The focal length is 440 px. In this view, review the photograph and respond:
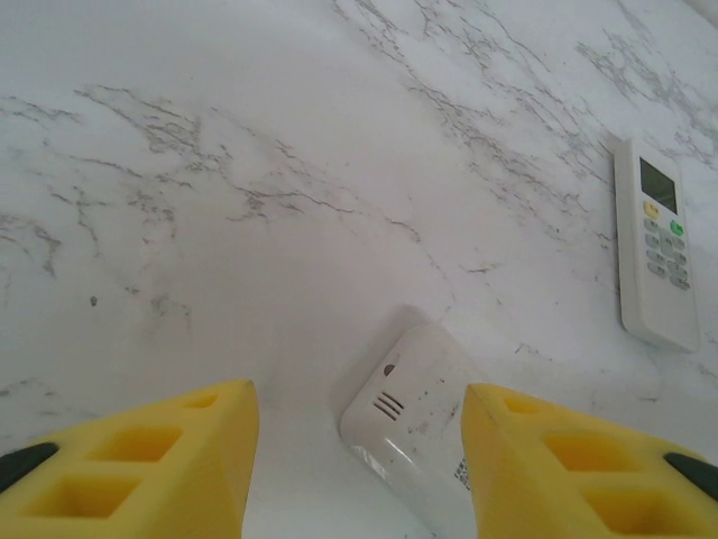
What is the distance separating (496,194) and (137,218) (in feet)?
0.538

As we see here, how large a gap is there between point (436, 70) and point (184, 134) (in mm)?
138

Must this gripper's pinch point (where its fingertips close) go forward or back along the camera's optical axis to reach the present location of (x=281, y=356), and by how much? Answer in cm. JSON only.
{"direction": "forward", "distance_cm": 5.1}

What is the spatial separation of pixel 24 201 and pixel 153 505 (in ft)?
0.361

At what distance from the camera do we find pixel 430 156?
0.677ft

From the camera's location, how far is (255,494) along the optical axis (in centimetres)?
13.0

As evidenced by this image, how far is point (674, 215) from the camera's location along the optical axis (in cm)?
27.3

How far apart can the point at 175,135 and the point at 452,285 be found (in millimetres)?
124

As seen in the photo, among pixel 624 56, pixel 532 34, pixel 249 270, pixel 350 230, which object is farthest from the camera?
pixel 624 56

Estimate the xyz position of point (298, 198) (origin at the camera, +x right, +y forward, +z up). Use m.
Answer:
(-0.022, 0.166, 0.026)

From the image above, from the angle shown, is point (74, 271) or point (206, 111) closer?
point (74, 271)

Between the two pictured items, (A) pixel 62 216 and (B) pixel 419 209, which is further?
(B) pixel 419 209

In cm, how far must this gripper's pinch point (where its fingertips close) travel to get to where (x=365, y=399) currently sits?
5.8

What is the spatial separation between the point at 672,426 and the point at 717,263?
0.152m

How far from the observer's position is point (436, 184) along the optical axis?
20.3cm

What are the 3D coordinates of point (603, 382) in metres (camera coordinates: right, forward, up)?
(0.124, 0.221, -0.058)

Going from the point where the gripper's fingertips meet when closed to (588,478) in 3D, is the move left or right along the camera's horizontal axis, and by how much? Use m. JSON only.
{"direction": "right", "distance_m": 0.030}

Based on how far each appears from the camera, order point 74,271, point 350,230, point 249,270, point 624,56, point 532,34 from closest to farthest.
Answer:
point 74,271, point 249,270, point 350,230, point 532,34, point 624,56

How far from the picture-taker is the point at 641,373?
9.36 inches

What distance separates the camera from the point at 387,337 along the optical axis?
0.551 ft

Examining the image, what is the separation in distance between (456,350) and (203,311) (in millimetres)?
92

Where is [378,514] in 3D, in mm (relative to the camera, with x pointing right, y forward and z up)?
(7, 146, -83)

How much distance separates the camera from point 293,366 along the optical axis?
0.482 feet

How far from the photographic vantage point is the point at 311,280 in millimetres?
159

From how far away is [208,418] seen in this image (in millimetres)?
73

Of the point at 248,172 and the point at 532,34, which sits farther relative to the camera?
the point at 532,34

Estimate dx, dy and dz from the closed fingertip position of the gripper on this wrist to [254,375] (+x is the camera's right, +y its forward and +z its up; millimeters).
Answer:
(-34, 45, -5)
